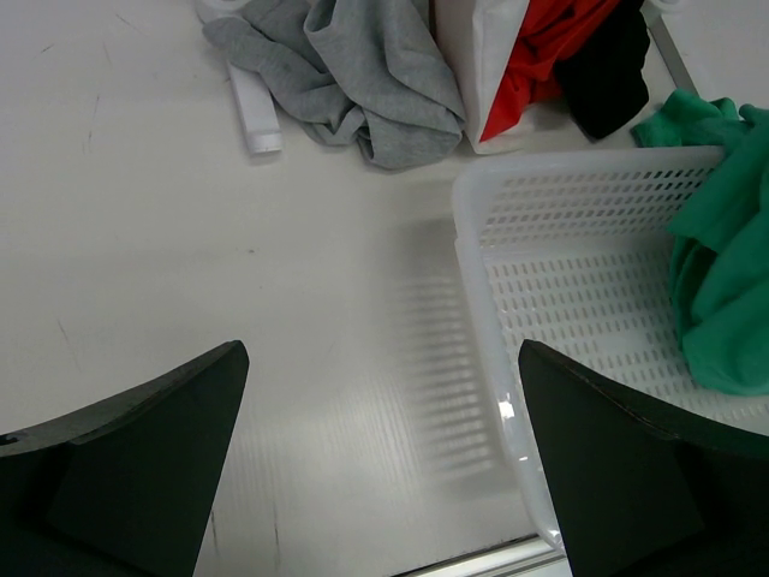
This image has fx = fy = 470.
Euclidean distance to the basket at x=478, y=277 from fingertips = 16.9 cm.
